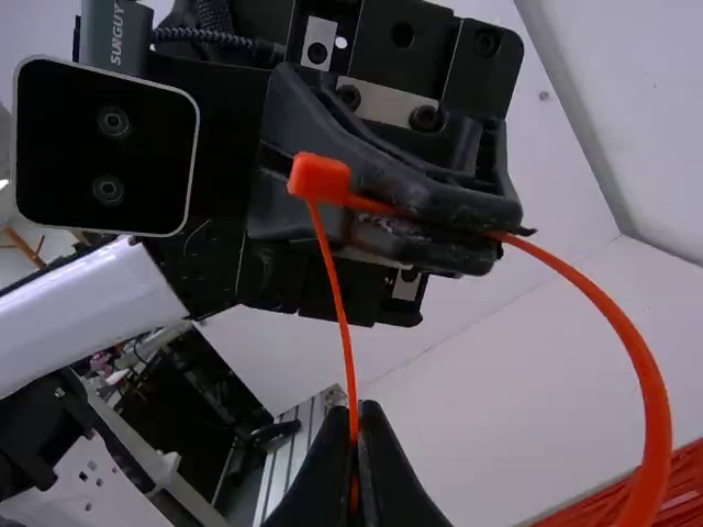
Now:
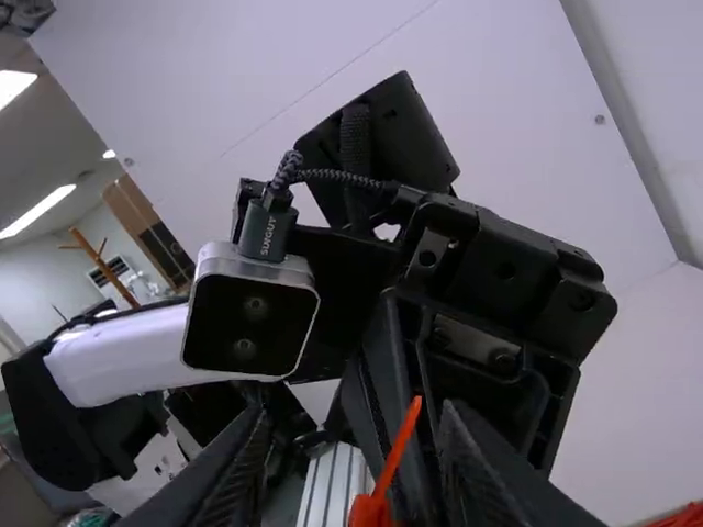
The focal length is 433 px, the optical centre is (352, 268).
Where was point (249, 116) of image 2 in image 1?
hidden
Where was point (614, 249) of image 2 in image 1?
[561, 226]
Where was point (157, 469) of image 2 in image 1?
[82, 475]
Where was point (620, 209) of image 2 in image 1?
[565, 185]
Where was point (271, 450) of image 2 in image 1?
[234, 447]
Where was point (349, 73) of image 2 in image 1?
hidden
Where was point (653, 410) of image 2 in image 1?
[601, 379]
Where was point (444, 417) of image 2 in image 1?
on the gripper
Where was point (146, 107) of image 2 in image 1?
hidden
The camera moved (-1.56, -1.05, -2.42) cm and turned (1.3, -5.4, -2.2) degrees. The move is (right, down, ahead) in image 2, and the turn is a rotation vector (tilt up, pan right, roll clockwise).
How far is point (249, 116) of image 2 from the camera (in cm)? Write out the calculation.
Same point in image 1: hidden, so can't triangulate
Depth by eye ≈ 74.3 cm
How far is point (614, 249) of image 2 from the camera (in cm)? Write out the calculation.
Same point in image 1: (561, 226)
Lens distortion: small
Without the rotation = (561, 226) rotated by (-1.3, 5.4, 2.2) degrees = (615, 243)
Shift in y = 243 − 249 = -6 px, too small to triangulate
Depth by eye ≈ 78.4 cm
